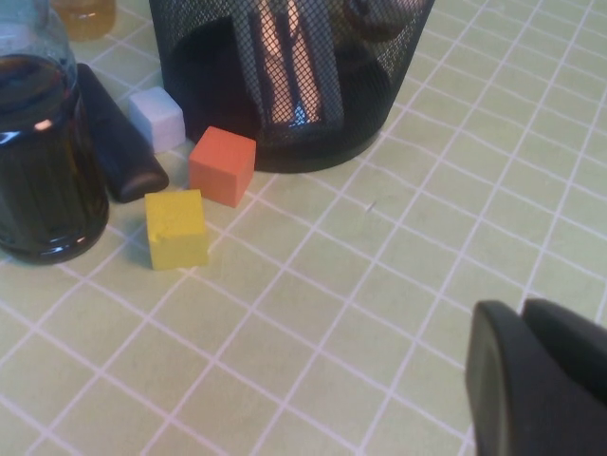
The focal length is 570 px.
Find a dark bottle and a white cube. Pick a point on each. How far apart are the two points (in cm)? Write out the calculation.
Dark bottle: at (53, 199), depth ≈ 32.7 cm
White cube: at (155, 113), depth ≈ 41.4 cm
Gap across the image ≈ 7.6 cm
Depth gap = 41.4 − 32.7 = 8.7 cm
Total distance = √(gap across the image² + depth gap²) = √(7.6² + 8.7²) = 11.6 cm
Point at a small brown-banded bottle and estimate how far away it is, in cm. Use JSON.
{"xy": [89, 19], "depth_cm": 49.7}
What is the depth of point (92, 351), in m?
0.336
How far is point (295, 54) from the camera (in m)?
0.373
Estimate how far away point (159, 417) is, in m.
0.317
